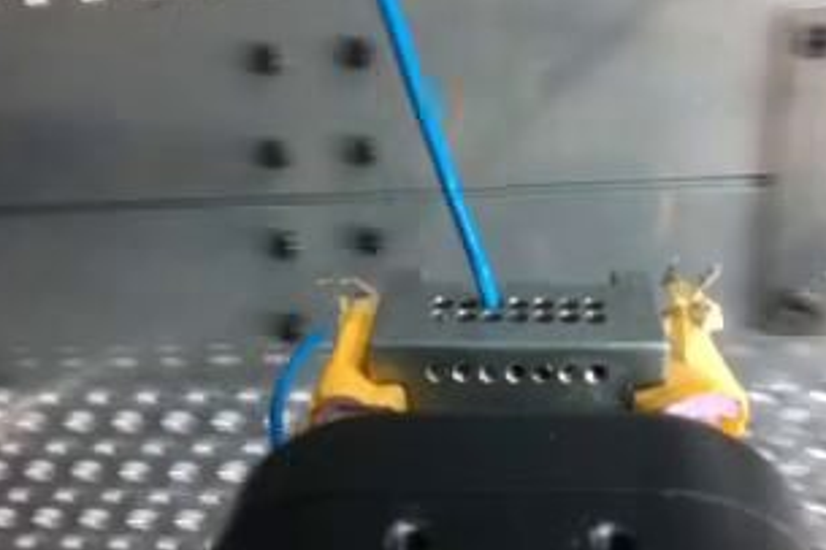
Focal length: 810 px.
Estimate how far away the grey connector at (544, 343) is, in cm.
11.7
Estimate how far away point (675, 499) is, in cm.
7.8
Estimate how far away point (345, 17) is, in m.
0.277
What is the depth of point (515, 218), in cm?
28.6
